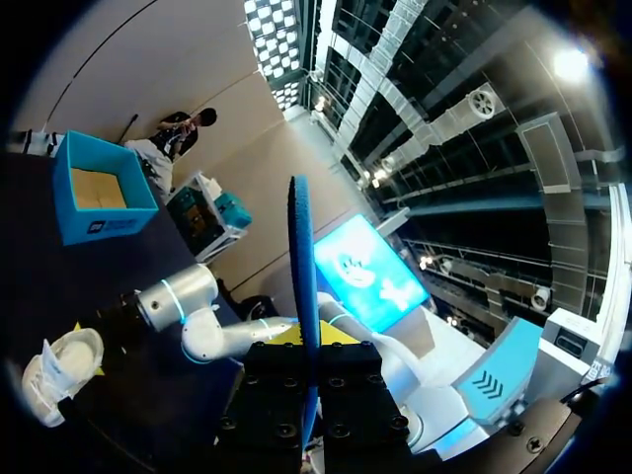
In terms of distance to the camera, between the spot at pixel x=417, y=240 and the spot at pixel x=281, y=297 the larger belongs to the spot at pixel x=417, y=240.
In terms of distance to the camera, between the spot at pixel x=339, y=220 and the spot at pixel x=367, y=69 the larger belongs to the spot at pixel x=367, y=69.
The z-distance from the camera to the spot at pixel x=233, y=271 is 2.22 m.
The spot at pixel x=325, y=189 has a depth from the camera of 2.29 m.
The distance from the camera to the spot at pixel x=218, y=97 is 1.73 m.
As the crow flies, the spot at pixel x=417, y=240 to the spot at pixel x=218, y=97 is 6.33 m.
